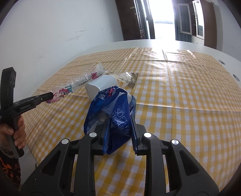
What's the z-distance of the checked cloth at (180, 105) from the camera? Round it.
18 cm

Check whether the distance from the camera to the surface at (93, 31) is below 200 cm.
yes

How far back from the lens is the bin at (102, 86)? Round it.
19 cm

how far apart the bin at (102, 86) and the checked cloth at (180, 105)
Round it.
18 cm

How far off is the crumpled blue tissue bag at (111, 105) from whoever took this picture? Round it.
12 cm

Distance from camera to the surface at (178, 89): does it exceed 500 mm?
no

